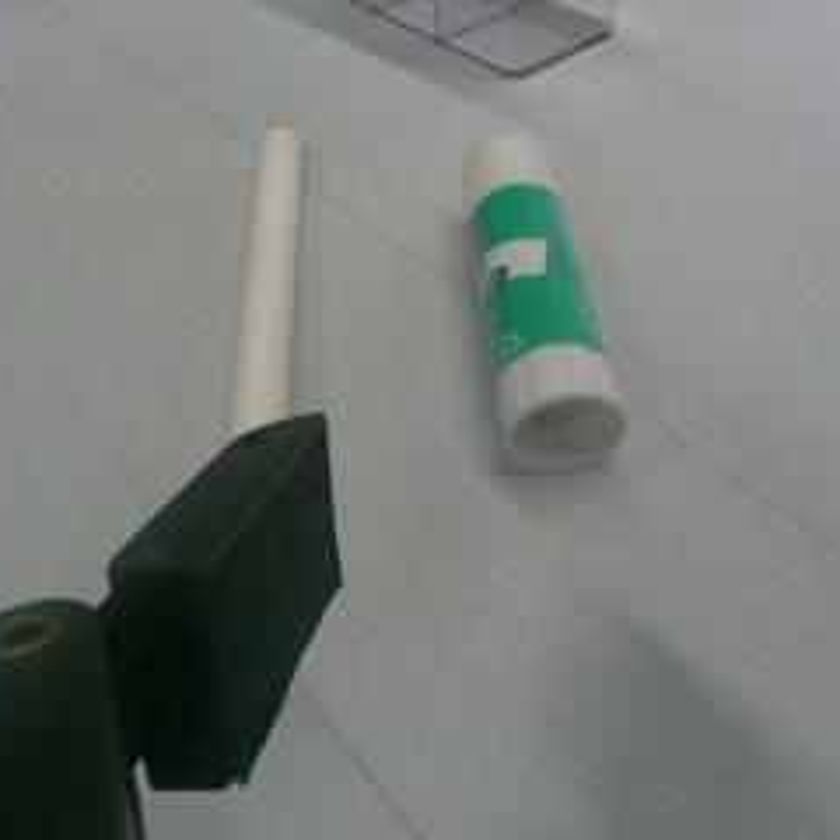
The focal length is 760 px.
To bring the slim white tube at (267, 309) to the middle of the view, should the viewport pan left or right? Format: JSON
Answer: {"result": "left"}
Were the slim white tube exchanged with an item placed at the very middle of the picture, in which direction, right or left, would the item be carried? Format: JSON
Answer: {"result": "left"}
